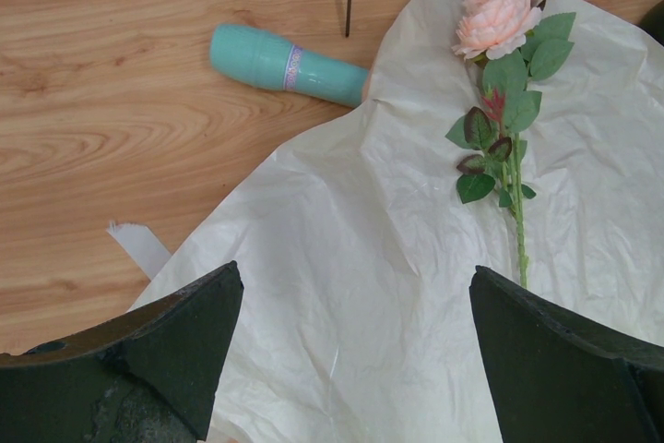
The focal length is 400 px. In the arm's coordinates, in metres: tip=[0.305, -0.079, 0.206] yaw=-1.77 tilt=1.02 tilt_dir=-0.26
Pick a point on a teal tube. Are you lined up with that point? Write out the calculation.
Teal tube: at (255, 55)
Spot straight below the gripper: (336, 273)
Offset right in the picture ≈ -0.066 m
Offset up in the picture ≈ 0.167 m
Picture right, in the arm's axes = (cos(yaw), sin(yaw)) = (cos(-1.77), sin(-1.77)) = (-0.198, -0.980)
Picture up, in the arm's axes = (-sin(yaw), cos(yaw)) = (0.980, -0.198)
Move = offset right * picture right + offset up * picture up = -0.066 * (-0.198, -0.980) + 0.167 * (0.980, -0.198) = (0.177, 0.032) m
Target = tip + move = (0.305, -0.079) + (0.177, 0.032) = (0.482, -0.047) m
Distance to move = sqrt(0.177^2 + 0.032^2) = 0.180 m
Lined up (within 0.02 m)? 0.180 >= 0.02, so no
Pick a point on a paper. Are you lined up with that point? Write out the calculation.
Paper: at (353, 237)
Spot straight below the gripper: (336, 273)
Offset right in the picture ≈ 0.012 m
Offset up in the picture ≈ 0.027 m
Picture right, in the arm's axes = (cos(yaw), sin(yaw)) = (cos(-1.77), sin(-1.77)) = (-0.198, -0.980)
Picture up, in the arm's axes = (-sin(yaw), cos(yaw)) = (0.980, -0.198)
Move = offset right * picture right + offset up * picture up = 0.012 * (-0.198, -0.980) + 0.027 * (0.980, -0.198) = (0.024, -0.017) m
Target = tip + move = (0.305, -0.079) + (0.024, -0.017) = (0.329, -0.096) m
Distance to move = sqrt(0.024^2 + (-0.017)^2) = 0.029 m
Lined up (within 0.02 m)? 0.029 >= 0.02, so no
